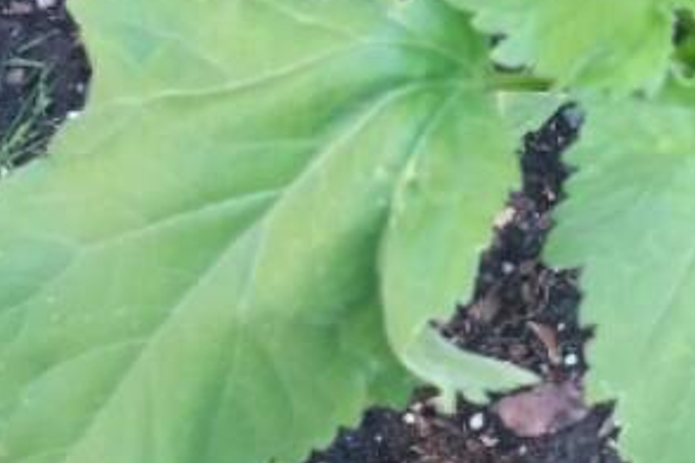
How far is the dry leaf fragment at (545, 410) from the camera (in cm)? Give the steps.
Edge pixels: (503, 426), (582, 395)
True span ~ 2.2 cm
Span in the image = sqrt((582 - 503)**2 + (426 - 395)**2) = 85 px
Focal length ~ 2530 px
Distance = focal length * true span / span in the image = 2530 * 2.2 / 85 = 65.5 cm
